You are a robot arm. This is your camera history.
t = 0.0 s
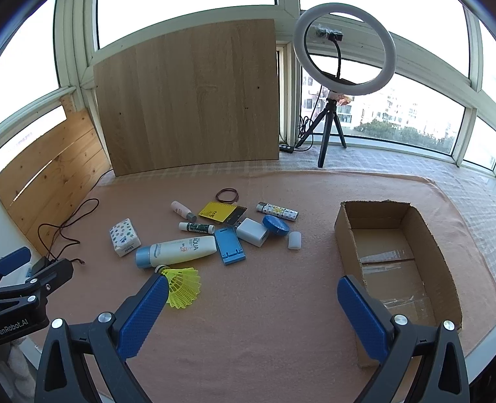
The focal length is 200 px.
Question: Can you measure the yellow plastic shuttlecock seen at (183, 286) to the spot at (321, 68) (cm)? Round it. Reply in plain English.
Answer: Estimated: 58 centimeters.

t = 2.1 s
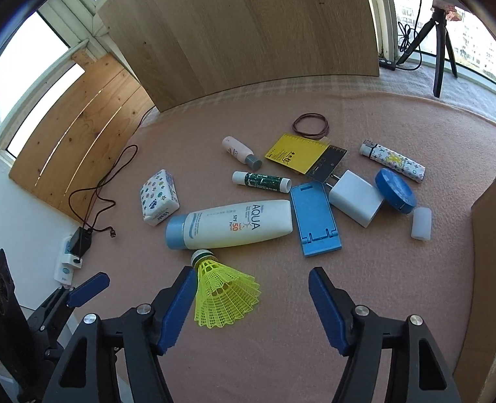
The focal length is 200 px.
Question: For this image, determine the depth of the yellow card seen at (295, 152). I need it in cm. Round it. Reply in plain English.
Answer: The yellow card seen at (295, 152) sits about 23 centimeters away.

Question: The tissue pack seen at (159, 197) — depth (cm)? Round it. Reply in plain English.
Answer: That's 26 centimeters.

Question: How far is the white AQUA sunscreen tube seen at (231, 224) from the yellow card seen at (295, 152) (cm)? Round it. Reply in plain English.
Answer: Estimated: 11 centimeters.

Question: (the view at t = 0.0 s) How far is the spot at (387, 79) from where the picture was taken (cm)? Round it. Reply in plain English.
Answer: 31 centimeters or so.

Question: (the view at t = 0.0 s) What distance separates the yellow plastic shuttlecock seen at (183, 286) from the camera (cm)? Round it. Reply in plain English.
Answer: Somewhere near 26 centimeters.

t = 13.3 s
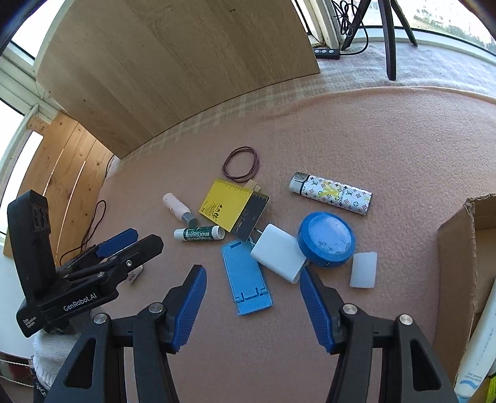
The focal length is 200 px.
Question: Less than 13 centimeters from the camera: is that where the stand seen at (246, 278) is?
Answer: Nope

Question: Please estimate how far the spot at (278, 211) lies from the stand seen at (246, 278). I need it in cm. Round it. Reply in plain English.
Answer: Looks like 7 centimeters.

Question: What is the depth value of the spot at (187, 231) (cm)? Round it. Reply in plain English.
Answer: It's 23 centimeters away.

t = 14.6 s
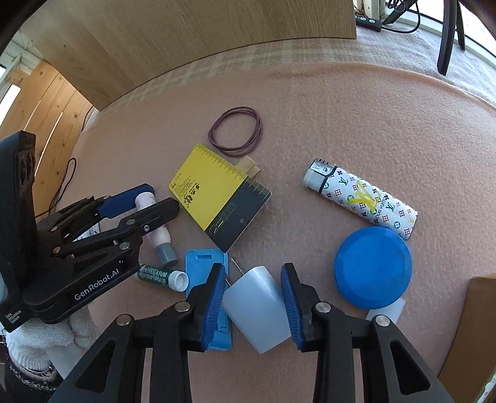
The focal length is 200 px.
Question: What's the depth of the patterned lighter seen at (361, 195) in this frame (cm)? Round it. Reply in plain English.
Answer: The depth is 11 centimeters.

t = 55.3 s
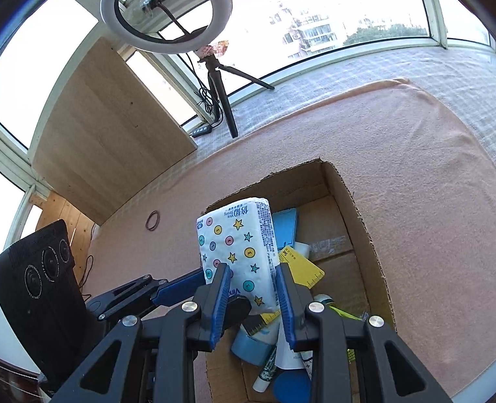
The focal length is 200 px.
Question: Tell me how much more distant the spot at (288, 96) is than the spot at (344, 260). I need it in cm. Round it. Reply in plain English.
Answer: By about 23 centimeters.

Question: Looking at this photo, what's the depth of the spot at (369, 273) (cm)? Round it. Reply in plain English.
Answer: 15 centimeters, roughly.

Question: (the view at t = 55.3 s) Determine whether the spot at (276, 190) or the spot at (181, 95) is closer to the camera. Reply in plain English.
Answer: The spot at (276, 190), by the look of it.

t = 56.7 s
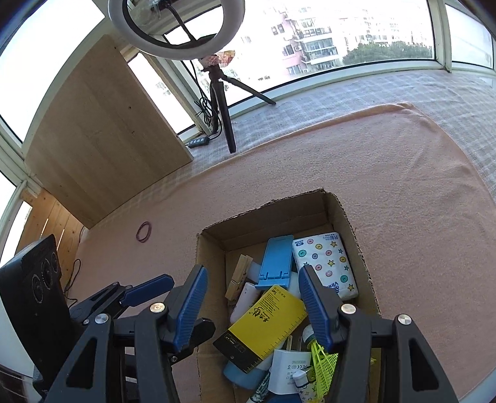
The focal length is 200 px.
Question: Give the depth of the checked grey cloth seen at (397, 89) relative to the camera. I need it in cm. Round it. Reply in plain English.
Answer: The depth is 34 centimeters.

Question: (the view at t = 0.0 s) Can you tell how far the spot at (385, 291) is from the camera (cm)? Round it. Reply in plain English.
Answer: I'd estimate 23 centimeters.

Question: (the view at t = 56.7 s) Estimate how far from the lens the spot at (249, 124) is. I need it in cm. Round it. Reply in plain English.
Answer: It's roughly 47 centimeters from the lens.

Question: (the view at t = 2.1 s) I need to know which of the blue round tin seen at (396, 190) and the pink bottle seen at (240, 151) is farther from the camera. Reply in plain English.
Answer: The pink bottle is the more distant one.

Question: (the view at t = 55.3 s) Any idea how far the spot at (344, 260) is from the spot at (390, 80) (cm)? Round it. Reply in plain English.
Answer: 39 centimeters

